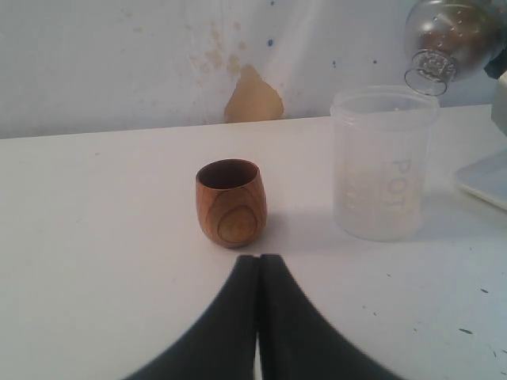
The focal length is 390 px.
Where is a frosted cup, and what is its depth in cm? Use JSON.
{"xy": [383, 122], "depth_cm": 34.8}
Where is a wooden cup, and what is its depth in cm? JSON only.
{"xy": [230, 189], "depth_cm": 36.9}
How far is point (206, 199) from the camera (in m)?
0.38
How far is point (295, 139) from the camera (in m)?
0.64
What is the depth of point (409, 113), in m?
0.36
